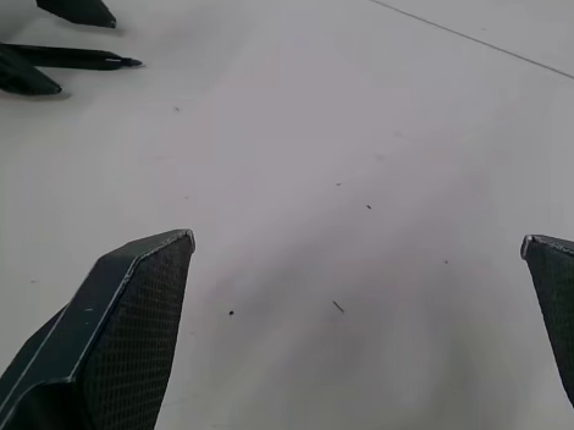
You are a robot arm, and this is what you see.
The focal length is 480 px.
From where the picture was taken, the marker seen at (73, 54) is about 0.257 meters away.
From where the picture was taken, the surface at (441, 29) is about 0.266 meters away.
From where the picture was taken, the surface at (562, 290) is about 0.088 meters away.
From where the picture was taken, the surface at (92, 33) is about 0.279 meters away.
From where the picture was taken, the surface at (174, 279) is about 0.091 meters away.
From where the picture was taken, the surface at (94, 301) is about 0.067 meters away.
